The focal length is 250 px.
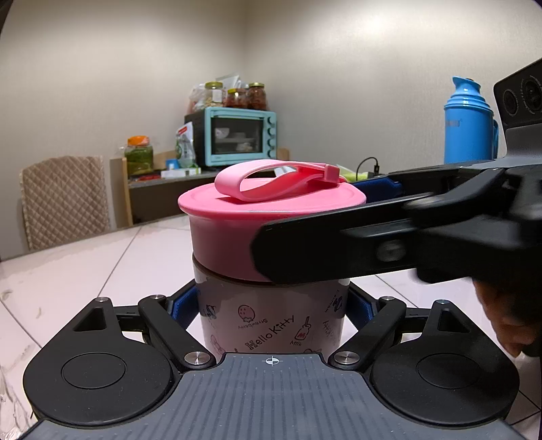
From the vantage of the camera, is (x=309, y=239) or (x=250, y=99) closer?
(x=309, y=239)

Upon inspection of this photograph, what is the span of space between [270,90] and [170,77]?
1.891 ft

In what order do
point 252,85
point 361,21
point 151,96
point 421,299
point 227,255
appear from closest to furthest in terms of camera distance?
1. point 227,255
2. point 421,299
3. point 361,21
4. point 151,96
5. point 252,85

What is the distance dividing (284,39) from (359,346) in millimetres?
1548

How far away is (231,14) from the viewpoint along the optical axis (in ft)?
4.097

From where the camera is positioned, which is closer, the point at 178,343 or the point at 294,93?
the point at 178,343

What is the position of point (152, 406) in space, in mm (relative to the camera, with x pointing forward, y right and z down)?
(41, -27, 41)

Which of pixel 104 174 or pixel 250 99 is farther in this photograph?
pixel 250 99

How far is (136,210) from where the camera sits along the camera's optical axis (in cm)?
106.9

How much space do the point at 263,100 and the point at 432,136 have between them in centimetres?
87.8

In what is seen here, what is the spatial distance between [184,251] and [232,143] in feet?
3.095

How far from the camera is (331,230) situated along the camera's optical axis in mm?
69

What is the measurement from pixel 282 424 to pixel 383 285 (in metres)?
0.281

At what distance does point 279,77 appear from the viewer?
126.0 centimetres

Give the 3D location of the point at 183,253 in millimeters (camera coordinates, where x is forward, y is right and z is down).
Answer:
(383, -139, 47)

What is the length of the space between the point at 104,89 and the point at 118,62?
0.168m

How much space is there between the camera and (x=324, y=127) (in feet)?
3.780

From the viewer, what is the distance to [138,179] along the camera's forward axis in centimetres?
89.5

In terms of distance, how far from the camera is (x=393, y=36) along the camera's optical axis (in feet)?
2.559

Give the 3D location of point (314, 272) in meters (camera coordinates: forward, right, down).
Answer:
(0.075, 0.013, 0.015)

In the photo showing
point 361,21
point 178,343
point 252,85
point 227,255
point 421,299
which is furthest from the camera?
point 252,85

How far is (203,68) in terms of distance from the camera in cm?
124.5

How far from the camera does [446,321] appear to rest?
74 mm
